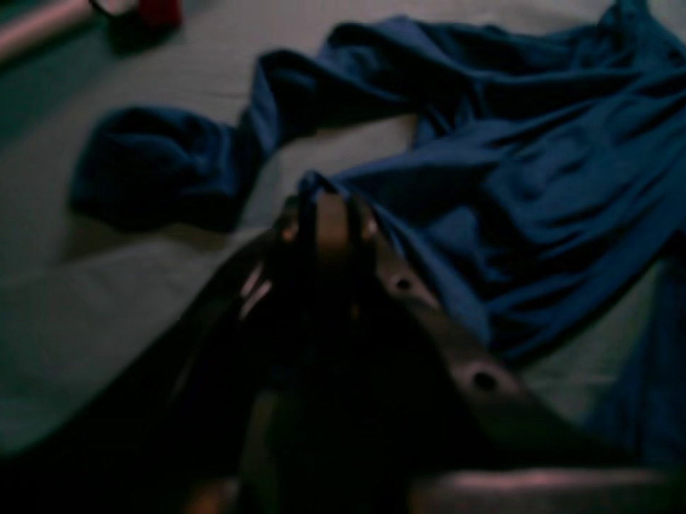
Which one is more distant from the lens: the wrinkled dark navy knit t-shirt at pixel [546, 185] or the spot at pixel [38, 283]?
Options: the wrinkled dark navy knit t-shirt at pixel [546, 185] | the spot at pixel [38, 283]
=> the wrinkled dark navy knit t-shirt at pixel [546, 185]
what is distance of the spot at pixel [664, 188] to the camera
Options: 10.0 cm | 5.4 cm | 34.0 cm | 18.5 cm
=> 34.0 cm
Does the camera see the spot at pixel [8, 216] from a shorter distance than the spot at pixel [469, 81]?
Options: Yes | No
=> Yes
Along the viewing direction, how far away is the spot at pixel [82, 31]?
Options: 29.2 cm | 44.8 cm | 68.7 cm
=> 29.2 cm
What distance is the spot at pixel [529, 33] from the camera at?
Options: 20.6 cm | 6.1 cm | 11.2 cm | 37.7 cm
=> 37.7 cm
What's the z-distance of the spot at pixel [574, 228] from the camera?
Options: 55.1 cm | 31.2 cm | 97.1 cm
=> 31.2 cm
